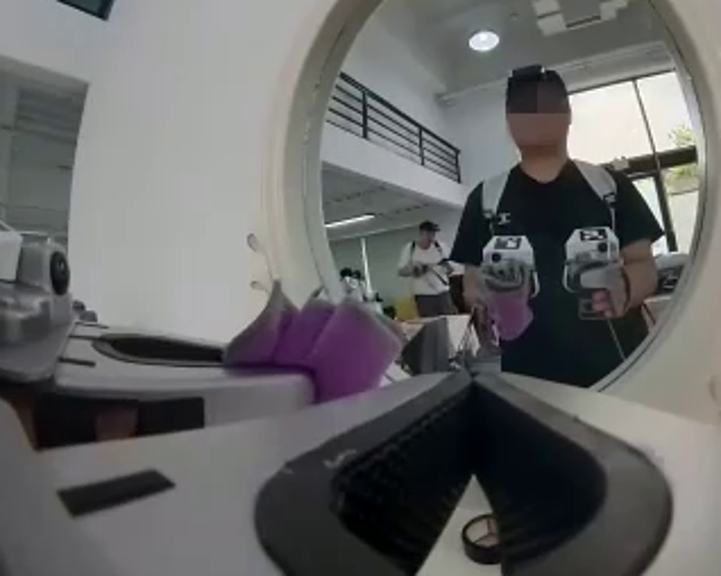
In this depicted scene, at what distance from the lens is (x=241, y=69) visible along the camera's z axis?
0.477m

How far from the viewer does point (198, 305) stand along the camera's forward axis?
56.0cm

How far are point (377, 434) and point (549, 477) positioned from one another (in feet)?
0.136

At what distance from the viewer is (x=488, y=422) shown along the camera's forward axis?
10.0 cm

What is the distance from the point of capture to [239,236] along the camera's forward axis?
484 mm

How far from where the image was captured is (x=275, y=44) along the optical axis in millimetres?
430

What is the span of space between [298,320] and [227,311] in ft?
1.274

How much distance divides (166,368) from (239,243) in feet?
1.240

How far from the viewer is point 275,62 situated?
0.431 m

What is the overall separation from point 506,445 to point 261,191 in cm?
42.8

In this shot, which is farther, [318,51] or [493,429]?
[318,51]

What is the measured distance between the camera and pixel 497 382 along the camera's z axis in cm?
10.1

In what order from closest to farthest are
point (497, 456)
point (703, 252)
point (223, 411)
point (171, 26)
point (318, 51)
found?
point (497, 456), point (223, 411), point (703, 252), point (318, 51), point (171, 26)

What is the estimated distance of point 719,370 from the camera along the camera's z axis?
165 mm

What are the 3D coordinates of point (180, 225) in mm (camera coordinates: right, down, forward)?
(-304, -91, 575)

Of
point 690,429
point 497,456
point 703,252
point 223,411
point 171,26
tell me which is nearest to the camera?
point 690,429

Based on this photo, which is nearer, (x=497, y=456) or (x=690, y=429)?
(x=690, y=429)

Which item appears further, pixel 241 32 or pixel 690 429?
pixel 241 32

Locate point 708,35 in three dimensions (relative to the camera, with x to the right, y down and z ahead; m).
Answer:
(0.255, -0.186, 0.124)

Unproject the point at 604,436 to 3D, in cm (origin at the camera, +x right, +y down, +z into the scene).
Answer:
(4.9, 3.5, 6.2)

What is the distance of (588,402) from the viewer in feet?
0.256

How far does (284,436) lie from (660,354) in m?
0.253

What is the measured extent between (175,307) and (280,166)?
1.093 ft
